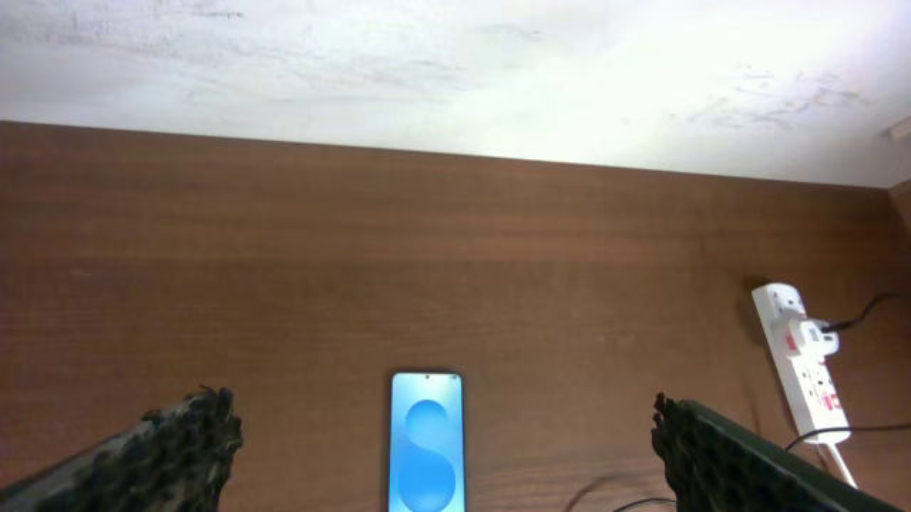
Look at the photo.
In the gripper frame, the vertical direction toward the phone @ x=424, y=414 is down.
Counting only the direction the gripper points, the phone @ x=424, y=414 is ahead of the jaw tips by 275 mm.
